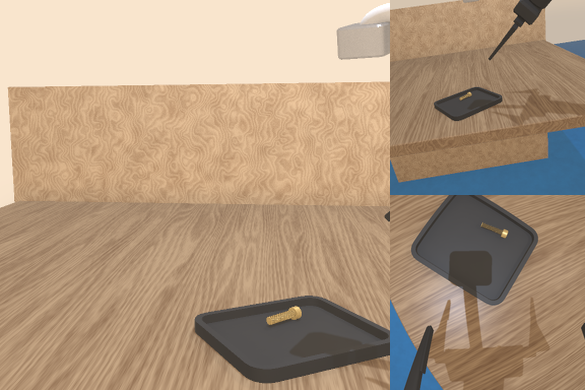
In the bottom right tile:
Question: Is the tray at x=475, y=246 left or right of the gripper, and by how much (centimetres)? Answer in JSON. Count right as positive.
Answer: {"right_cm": -3.7}

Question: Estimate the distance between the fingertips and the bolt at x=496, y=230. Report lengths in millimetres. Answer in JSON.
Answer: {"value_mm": 171}

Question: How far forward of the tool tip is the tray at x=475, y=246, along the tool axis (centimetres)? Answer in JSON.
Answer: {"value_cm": 15.7}

